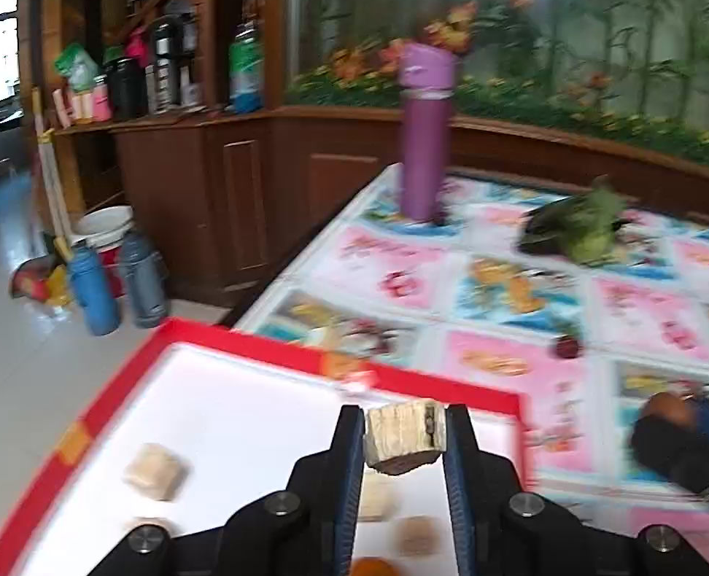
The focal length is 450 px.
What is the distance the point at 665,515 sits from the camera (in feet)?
0.664

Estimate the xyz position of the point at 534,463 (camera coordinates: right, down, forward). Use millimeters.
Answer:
(112, 111, 252)

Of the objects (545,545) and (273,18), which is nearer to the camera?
(545,545)

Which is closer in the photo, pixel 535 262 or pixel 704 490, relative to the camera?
pixel 704 490

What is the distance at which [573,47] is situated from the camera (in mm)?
1101

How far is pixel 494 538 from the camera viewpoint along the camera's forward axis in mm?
67

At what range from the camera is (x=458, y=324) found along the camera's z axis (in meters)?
0.380

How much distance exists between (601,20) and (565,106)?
0.314 m

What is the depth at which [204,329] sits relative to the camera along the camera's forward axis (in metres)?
0.312

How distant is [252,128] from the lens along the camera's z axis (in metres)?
1.399

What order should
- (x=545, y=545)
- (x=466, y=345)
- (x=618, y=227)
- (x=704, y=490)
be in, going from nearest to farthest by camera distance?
1. (x=545, y=545)
2. (x=704, y=490)
3. (x=466, y=345)
4. (x=618, y=227)

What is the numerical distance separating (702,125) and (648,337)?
1.248m

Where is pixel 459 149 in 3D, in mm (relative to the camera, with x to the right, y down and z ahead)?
(309, -418, 1278)

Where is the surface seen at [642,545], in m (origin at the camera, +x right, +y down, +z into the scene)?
(0.048, 0.044, 0.056)

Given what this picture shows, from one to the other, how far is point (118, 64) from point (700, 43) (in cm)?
194.2

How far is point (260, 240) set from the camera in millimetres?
1622

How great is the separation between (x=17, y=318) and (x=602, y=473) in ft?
7.264

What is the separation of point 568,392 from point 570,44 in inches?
48.99

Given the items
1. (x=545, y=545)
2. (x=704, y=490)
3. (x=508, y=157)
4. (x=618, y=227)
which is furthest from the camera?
(x=508, y=157)

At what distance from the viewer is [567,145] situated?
116.7 cm

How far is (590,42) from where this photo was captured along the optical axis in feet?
3.535

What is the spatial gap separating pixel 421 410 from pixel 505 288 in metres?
0.351
